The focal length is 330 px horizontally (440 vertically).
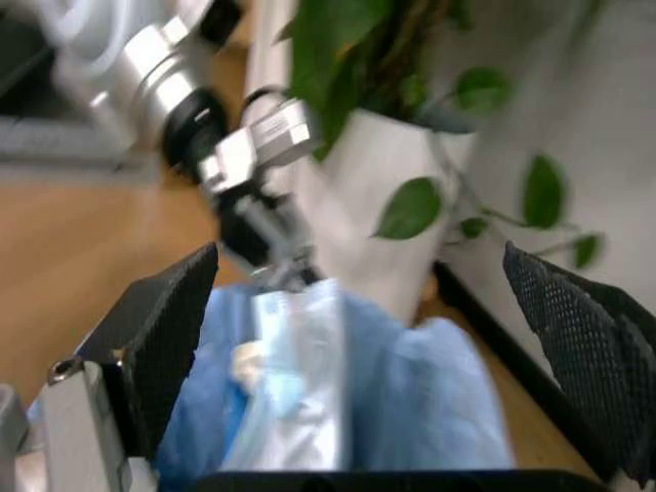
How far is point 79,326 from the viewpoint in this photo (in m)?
0.693

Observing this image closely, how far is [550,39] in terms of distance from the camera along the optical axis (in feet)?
2.316

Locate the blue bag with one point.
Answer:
(400, 415)

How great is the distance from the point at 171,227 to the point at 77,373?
105.7cm

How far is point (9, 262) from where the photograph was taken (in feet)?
2.596

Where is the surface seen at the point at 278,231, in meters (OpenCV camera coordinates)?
(-0.037, -0.010, 0.254)

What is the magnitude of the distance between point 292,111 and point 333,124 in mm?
222

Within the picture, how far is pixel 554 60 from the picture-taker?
706 millimetres

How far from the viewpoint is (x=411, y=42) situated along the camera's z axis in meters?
0.547

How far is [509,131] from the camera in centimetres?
79.2

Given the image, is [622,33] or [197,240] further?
[197,240]

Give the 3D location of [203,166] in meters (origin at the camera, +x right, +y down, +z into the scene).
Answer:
(-0.097, -0.048, 0.259)

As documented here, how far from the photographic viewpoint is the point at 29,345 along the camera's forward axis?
63.6 cm

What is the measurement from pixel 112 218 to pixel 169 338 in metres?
1.109

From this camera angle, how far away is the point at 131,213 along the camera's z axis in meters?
1.039

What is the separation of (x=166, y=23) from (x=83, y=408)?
0.282 m

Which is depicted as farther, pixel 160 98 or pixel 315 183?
pixel 315 183

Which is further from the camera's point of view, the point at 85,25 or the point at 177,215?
the point at 177,215
